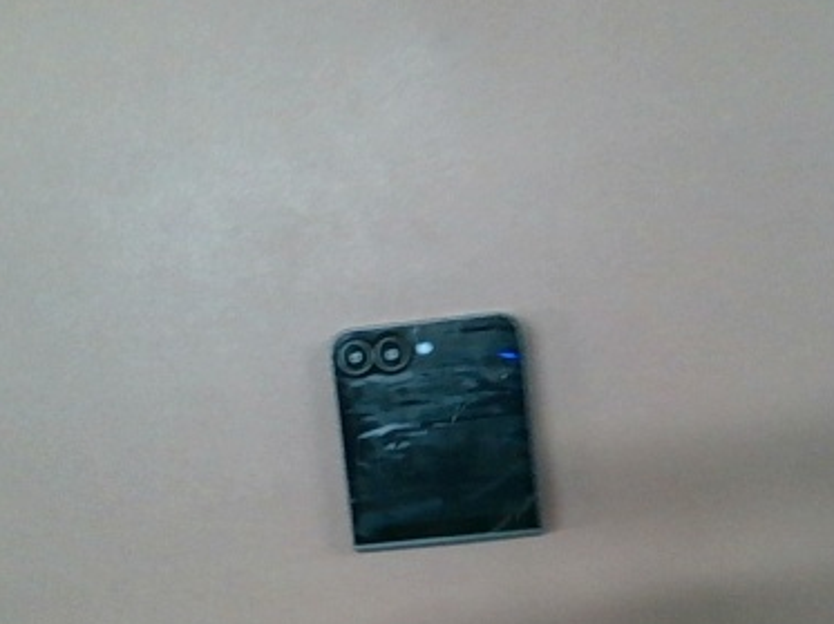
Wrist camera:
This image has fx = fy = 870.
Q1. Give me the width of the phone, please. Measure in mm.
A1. 69

